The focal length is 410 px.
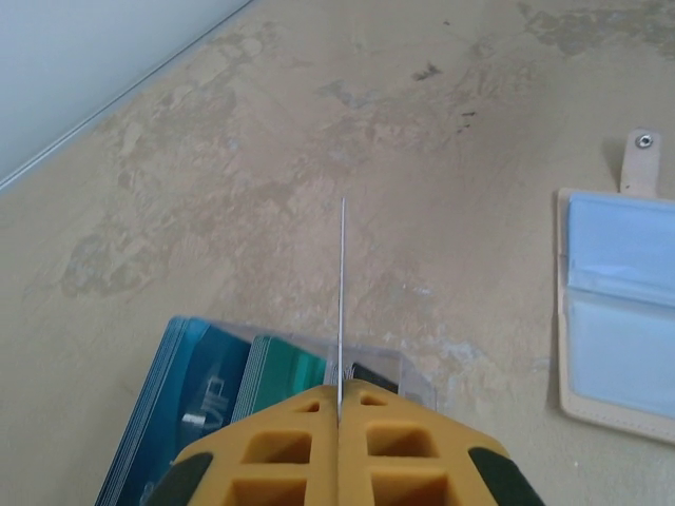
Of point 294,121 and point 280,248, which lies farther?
point 294,121

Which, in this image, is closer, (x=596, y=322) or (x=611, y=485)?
(x=611, y=485)

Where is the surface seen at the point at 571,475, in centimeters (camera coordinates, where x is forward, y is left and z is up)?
(19.1, -11.2, -10.6)

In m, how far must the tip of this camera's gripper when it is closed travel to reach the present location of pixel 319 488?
0.04

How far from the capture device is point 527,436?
7.98 inches

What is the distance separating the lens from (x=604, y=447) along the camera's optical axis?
0.20 m

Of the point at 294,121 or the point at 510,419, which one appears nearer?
the point at 510,419

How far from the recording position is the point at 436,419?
7.2cm

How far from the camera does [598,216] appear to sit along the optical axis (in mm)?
269

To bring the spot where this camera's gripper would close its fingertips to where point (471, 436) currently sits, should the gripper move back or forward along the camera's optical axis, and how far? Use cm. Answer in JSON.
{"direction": "back", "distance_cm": 2.8}

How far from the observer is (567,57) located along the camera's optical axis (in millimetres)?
388

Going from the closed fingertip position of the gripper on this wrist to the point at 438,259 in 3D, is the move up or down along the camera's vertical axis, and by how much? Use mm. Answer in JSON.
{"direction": "up", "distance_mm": 28}

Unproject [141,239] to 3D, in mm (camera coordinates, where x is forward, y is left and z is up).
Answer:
(310, 145, 8)

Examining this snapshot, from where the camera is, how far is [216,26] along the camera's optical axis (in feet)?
1.70

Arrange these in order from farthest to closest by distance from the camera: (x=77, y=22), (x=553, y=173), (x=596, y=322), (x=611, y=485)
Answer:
(x=77, y=22) > (x=553, y=173) > (x=596, y=322) > (x=611, y=485)

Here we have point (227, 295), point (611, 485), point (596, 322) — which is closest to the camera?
point (611, 485)

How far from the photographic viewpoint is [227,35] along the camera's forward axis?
1.612 ft

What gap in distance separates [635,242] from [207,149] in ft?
1.09

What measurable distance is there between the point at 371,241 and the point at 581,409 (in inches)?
6.03

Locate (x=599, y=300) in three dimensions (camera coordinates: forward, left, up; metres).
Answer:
(0.236, -0.155, -0.029)

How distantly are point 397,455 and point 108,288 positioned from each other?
27.3 centimetres

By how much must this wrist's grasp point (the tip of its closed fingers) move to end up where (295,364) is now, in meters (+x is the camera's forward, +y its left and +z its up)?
(0.091, 0.018, -0.017)

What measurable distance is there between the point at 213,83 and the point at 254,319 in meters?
0.29

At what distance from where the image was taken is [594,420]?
0.657 ft

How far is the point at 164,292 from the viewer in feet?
0.92

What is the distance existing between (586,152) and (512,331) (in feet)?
0.56

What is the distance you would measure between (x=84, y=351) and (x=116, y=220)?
0.365 feet
